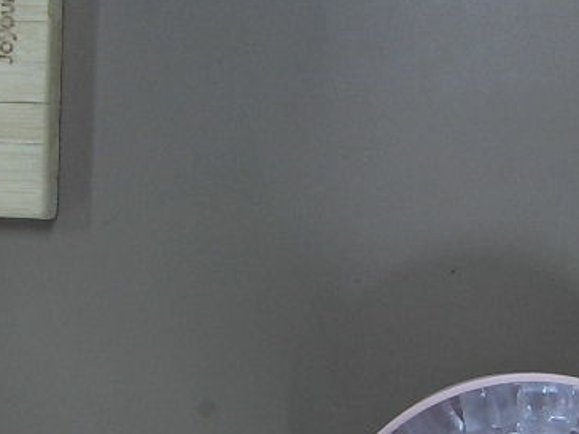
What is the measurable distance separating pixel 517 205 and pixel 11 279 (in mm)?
294

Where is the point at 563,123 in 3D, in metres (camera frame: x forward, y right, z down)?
(0.397, 0.152, -0.052)

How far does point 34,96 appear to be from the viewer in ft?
1.402

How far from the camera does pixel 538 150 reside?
399 millimetres

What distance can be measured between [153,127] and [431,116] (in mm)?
159

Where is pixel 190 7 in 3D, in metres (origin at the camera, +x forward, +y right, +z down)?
(0.429, -0.056, -0.119)

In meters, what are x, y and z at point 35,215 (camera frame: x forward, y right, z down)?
(0.430, -0.141, -0.001)

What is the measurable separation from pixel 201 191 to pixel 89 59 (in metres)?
0.099

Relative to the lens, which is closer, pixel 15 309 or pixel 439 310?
pixel 439 310

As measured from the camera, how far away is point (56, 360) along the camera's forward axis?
44.2 cm

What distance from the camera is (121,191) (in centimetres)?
43.6

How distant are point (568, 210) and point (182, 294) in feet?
0.736

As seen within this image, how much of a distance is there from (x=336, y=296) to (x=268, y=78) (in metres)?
0.130

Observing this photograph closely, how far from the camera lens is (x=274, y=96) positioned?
1.384 feet

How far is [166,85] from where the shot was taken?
431 millimetres

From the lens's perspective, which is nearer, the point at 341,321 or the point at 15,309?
the point at 341,321

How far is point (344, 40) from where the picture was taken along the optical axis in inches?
16.36

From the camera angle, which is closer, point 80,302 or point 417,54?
point 417,54

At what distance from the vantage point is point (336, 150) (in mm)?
417

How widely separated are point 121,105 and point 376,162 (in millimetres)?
150

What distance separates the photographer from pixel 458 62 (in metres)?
0.406
